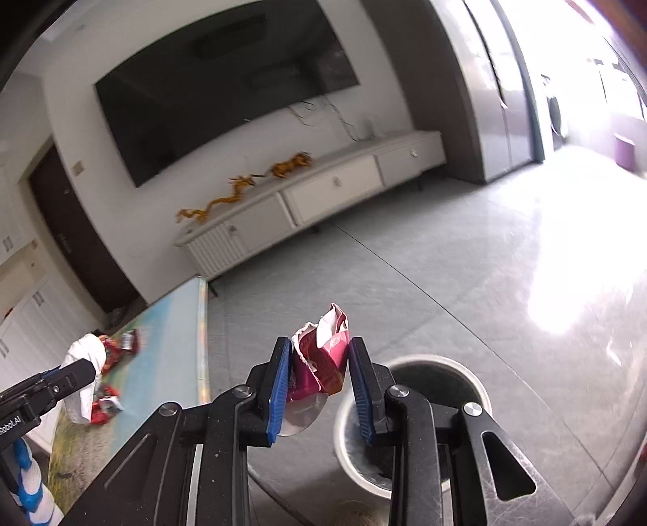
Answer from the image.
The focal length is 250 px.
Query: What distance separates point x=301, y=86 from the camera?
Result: 1195 mm
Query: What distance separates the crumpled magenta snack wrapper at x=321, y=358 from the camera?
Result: 117 mm
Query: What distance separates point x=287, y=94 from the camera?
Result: 1201 mm
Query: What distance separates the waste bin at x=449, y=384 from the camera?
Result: 381 mm
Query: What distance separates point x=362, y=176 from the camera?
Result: 1384 mm
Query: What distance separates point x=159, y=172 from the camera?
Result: 1162 mm
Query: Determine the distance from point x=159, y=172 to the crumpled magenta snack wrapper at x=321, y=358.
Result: 1577 mm
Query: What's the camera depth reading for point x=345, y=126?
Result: 1472 mm
